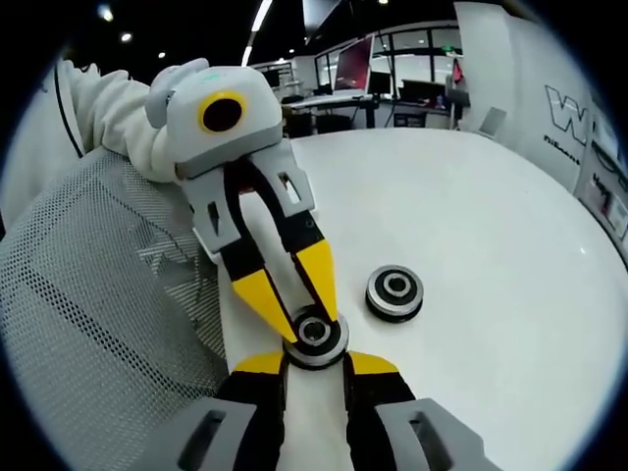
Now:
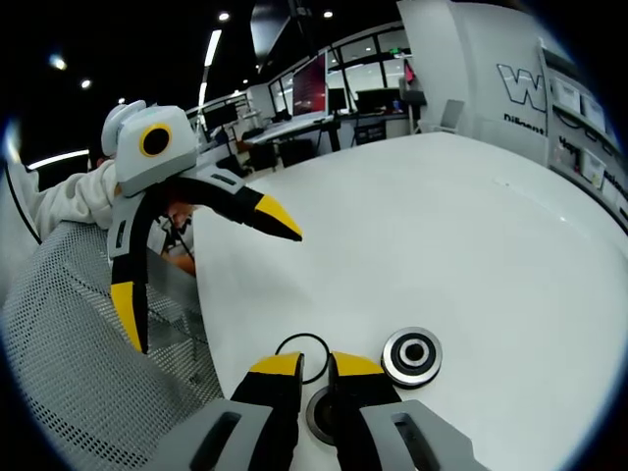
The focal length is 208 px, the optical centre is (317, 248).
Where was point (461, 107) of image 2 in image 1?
[503, 117]
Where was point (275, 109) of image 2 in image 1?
[318, 82]
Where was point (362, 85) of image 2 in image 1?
[409, 75]
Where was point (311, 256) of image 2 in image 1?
[326, 203]
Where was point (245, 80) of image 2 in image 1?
[292, 50]
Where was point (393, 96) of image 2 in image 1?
[439, 92]
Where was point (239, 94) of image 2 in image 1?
[284, 62]
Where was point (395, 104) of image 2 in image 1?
[439, 100]
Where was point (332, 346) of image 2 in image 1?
hidden
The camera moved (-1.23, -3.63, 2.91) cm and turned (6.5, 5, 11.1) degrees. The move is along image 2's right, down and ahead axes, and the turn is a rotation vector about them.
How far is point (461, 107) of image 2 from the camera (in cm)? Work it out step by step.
Match in image 1: (503, 117)
Lens distortion: too large to triangulate
Depth ≈ 117.2 cm
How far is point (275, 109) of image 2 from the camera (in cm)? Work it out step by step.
Match in image 1: (318, 82)
Lens distortion: too large to triangulate
Depth ≈ 303.2 cm
